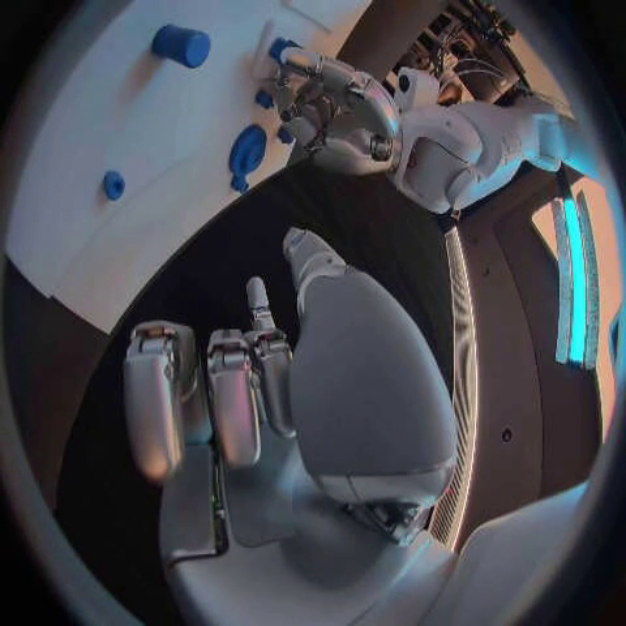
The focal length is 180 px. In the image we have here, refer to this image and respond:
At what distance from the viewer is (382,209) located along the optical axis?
1.246 meters

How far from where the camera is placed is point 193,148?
0.373 ft

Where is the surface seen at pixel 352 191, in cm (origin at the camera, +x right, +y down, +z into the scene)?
(31.3, -69.6, 112.1)

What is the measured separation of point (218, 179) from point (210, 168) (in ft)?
0.087

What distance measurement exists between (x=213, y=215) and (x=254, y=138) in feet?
0.359

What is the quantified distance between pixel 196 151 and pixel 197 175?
2.7 cm

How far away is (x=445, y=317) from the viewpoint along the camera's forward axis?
1.265 metres

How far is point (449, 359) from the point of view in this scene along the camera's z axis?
114.3 centimetres

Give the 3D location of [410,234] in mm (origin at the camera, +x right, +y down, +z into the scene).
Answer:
(900, -560, 1355)

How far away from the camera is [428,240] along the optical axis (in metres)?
1.520

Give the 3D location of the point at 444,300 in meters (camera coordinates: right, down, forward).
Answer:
(1.239, -0.088, 1.331)

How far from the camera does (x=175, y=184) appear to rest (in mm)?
122

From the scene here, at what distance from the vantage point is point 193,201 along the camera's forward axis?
0.165m

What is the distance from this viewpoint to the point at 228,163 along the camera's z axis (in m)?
0.177

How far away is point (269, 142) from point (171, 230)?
177 mm

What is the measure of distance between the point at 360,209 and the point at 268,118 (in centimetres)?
107.2

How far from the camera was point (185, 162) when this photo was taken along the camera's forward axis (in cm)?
11.7
